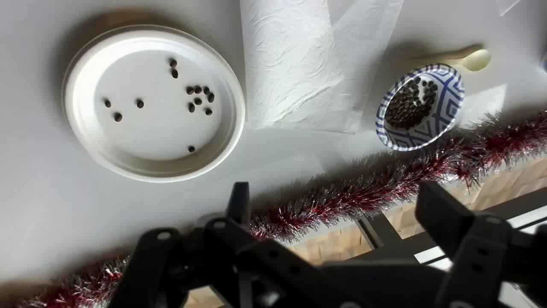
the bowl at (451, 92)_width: 15.0 cm
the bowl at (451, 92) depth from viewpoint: 49.8 cm
